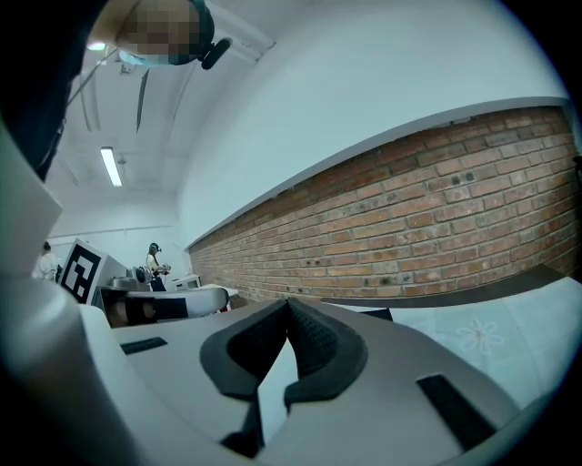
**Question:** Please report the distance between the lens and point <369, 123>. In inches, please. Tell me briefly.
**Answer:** Roughly 15.3 inches.

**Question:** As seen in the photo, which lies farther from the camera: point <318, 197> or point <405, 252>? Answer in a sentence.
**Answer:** I think point <318, 197>.

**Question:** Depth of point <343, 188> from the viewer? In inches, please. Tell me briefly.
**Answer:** Approximately 24.3 inches.

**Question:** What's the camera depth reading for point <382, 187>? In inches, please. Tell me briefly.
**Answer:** Roughly 19.9 inches from the viewpoint.

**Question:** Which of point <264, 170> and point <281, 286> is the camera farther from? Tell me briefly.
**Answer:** Probably point <281, 286>.

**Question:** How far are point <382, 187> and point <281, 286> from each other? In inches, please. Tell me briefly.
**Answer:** 33.7 inches or so.

